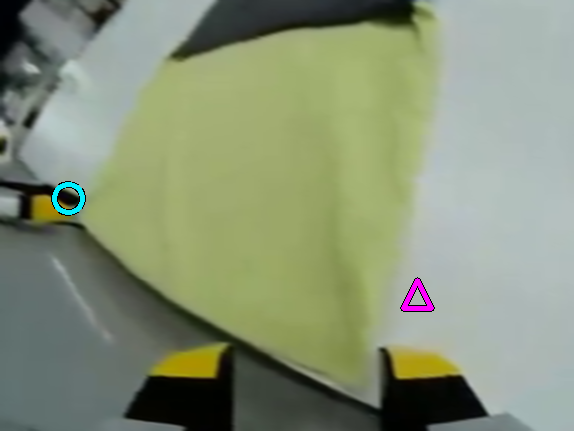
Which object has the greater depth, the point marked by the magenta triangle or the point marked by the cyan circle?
the point marked by the cyan circle
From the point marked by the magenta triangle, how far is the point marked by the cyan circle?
0.392 meters
